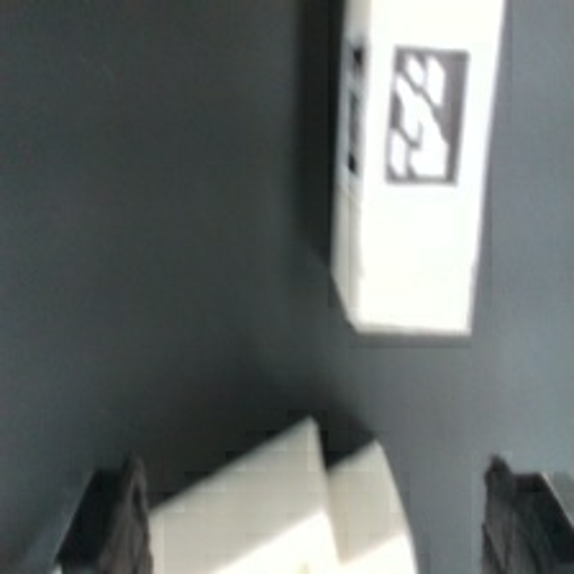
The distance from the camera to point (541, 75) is 0.127 m.
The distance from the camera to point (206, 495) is 0.133 m.
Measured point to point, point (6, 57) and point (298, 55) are 0.083 m apart.
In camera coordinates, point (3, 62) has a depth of 0.115 m.
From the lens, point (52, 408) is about 0.131 m away.
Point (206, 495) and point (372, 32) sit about 0.095 m from each other.
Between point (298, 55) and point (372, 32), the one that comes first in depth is point (372, 32).
